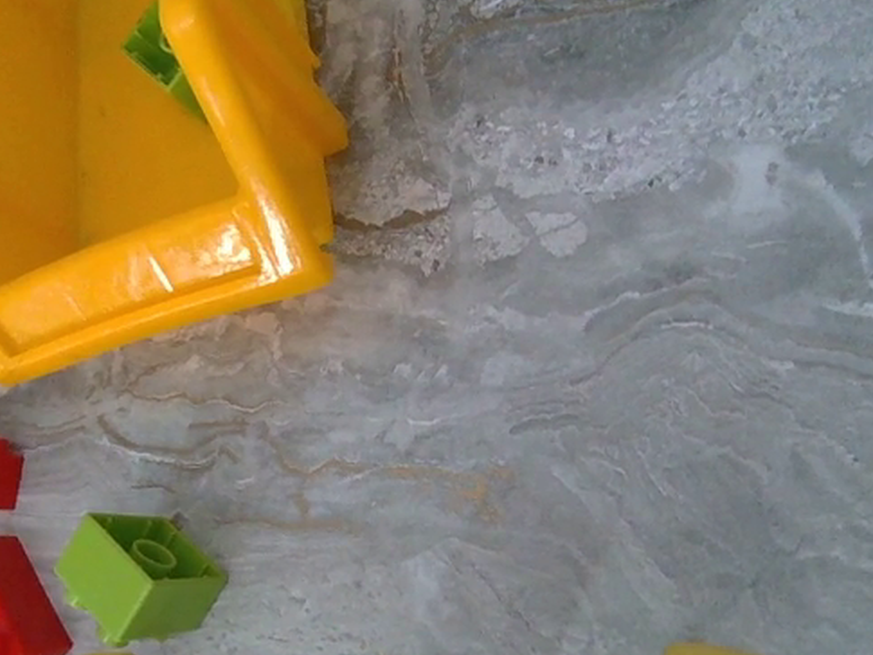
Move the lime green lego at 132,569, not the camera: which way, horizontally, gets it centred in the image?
Right

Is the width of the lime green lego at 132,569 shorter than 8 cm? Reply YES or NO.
YES

